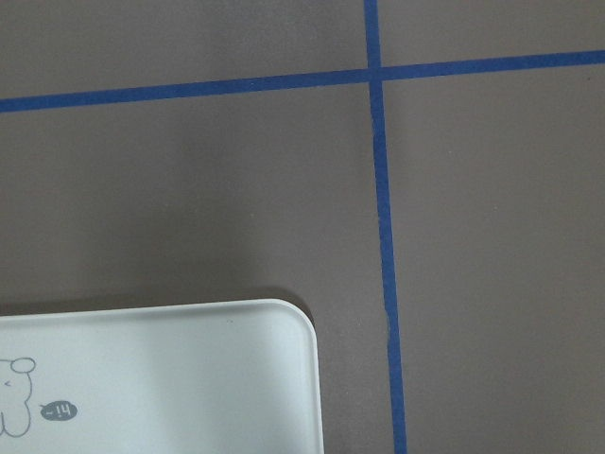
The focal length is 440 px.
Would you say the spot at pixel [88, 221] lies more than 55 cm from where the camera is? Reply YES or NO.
NO.
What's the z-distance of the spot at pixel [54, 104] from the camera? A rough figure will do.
33 cm.
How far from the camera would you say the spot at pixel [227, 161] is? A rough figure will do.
33 cm.
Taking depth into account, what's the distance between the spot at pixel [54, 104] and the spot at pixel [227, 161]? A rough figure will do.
14 cm.
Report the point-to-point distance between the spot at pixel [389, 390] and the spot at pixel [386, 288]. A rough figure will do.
8 cm.
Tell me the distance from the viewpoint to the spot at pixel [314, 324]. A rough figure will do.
34 cm.
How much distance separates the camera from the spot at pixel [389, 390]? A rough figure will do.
34 cm.
